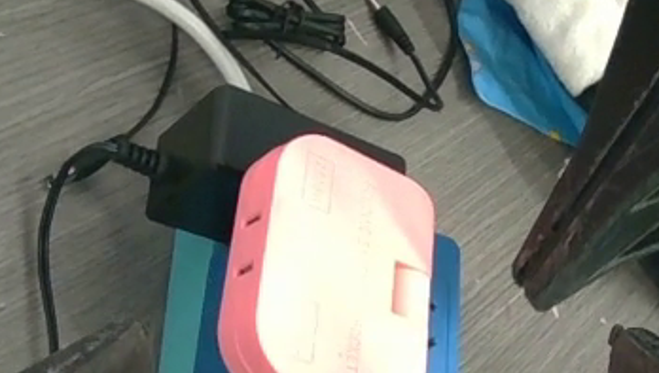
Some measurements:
- Given 50 cm, is the spot at <230, 266> nearer the camera than that?
- yes
- Checking: how far is the pink adapter near <330, 277> from my camera right now? Tell me briefly. Answer "n/a" if you can't see it.
- Approximately 19.5 cm.
- What's the distance to the spot at <302, 213> from the camera position? Answer in a sentence.
- I'd say 19.6 cm.
